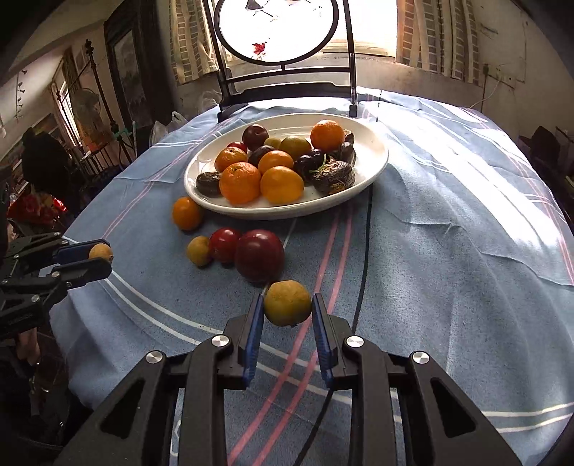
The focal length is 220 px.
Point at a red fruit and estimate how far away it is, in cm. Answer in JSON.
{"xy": [260, 254], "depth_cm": 15.0}
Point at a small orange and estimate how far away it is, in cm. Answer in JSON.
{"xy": [240, 180], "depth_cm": 20.8}
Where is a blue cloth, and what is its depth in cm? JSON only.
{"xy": [471, 269], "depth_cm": 13.6}
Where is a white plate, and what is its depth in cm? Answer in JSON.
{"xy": [371, 151], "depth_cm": 24.5}
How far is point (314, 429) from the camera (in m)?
0.092
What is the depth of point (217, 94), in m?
1.137
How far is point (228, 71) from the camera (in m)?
0.468
